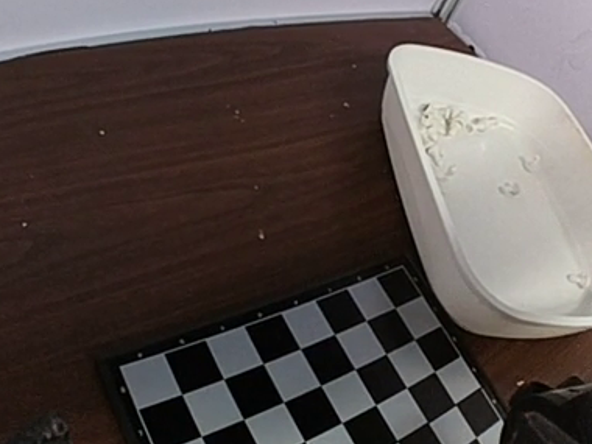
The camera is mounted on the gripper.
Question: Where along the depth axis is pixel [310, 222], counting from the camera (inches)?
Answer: 18.7 inches.

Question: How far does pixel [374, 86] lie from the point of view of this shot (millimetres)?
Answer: 635 millimetres.

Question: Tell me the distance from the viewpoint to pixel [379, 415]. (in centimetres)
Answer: 36.6 centimetres.

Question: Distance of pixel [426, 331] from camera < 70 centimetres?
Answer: Yes.

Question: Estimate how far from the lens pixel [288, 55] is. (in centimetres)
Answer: 62.0 centimetres.

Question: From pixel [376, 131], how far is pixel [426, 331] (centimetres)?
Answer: 25.1 centimetres.

